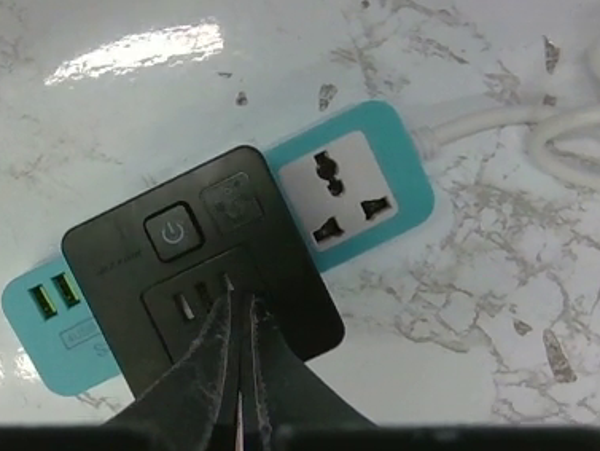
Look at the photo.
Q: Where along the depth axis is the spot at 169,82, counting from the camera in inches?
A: 9.5 inches
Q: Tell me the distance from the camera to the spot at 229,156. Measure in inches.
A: 6.3 inches
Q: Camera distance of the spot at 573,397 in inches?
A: 10.9 inches
